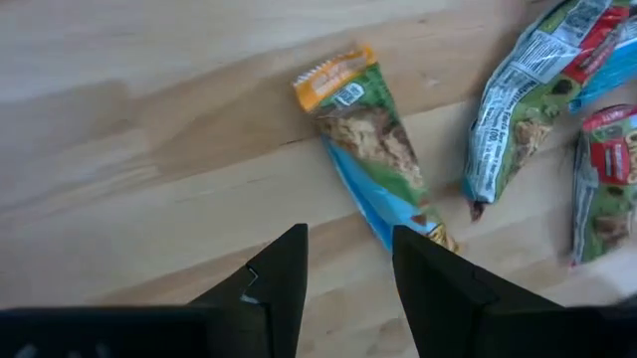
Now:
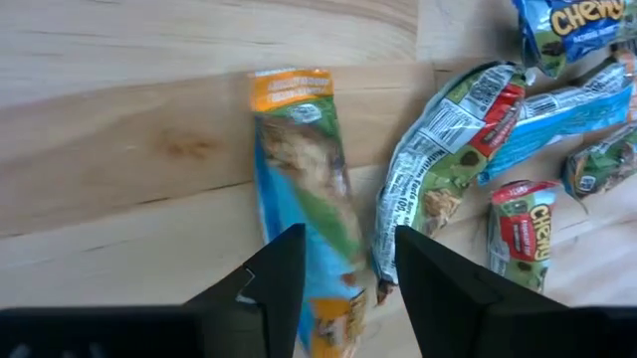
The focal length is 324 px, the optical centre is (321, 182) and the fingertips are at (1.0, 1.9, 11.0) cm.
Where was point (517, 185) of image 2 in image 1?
[611, 110]
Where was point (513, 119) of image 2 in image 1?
[612, 42]
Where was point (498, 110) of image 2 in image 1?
[596, 35]
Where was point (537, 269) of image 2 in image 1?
[630, 193]
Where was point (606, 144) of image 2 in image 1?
out of view
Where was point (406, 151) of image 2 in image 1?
[497, 85]
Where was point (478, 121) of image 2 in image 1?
[573, 49]
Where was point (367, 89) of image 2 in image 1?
[459, 30]
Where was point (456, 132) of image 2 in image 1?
[549, 62]
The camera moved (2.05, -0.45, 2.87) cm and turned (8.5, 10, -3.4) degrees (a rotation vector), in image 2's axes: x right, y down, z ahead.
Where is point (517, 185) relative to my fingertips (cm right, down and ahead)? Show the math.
Same point in image 1: (611, 110)
Lens distortion: small
Without the rotation = (611, 110) rotated by (-8.5, -10, 3.4) degrees = (520, 178)
Disparity in y = 178 - 185 = -7 px, too small to triangulate
Estimated depth ≈ 17.4 cm
Right of the camera = (x - centre x) * depth / focal length = (517 - 321) * 17.4 / 324 = 10.5 cm
Down from the camera = (y - centre y) * depth / focal length = (185 - 182) * 17.4 / 324 = 0.2 cm
Offset = (right, down, depth) - fingertips = (10.5, 0.2, 17.4) - (1.0, 1.9, 11.0) = (9.5, -1.7, 6.4) cm
Would the fingertips close on that exact spot? no
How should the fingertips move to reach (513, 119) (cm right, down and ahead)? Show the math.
Same point in image 1: (612, 42)
Lens distortion: small
Without the rotation = (612, 42) rotated by (-8.5, -10, 3.4) degrees = (518, 122)
Disparity in x = 518 - 513 = 5 px, too small to triangulate
Estimated depth ≈ 13.8 cm
Right of the camera = (x - centre x) * depth / focal length = (513 - 321) * 13.8 / 324 = 8.2 cm
Down from the camera = (y - centre y) * depth / focal length = (119 - 182) * 13.8 / 324 = -2.7 cm
Offset = (right, down, depth) - fingertips = (8.2, -2.7, 13.8) - (1.0, 1.9, 11.0) = (7.2, -4.6, 2.8) cm
Would the fingertips close on that exact spot? no
